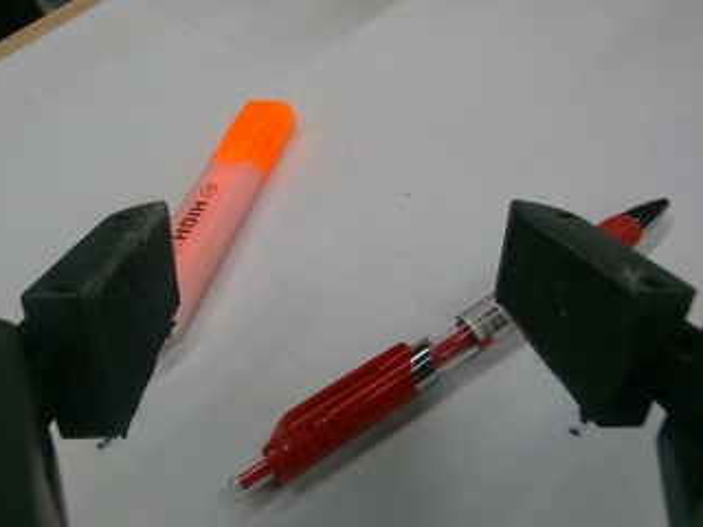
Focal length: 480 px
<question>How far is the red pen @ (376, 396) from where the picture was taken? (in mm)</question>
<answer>About 127 millimetres.</answer>
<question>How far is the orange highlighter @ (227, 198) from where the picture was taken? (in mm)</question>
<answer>About 177 millimetres.</answer>
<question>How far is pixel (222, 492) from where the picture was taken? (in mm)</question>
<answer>About 127 millimetres.</answer>
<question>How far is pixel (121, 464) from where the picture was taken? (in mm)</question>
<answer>About 135 millimetres.</answer>
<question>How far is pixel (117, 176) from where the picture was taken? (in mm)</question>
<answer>About 215 millimetres.</answer>
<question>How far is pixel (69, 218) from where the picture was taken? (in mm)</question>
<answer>About 203 millimetres.</answer>
